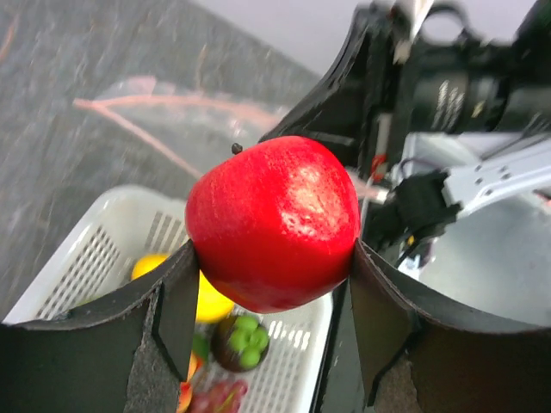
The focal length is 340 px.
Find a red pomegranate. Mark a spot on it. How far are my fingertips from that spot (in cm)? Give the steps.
Where the fingertips would meet: at (276, 249), depth ≈ 14.9 cm
Red pomegranate: at (273, 222), depth ≈ 11.5 cm
Ahead = object depth − fingertip depth = 11.5 − 14.9 = -3.4 cm
Right of the fingertips ≈ -0.1 cm
Down from the fingertips ≈ -1.4 cm
Total distance = √(ahead² + right² + down²) = √((-3.4)² + (-0.1)² + (-1.4)²) = 3.7 cm
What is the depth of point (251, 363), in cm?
34.9
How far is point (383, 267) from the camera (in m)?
0.11
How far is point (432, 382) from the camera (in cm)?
6.6
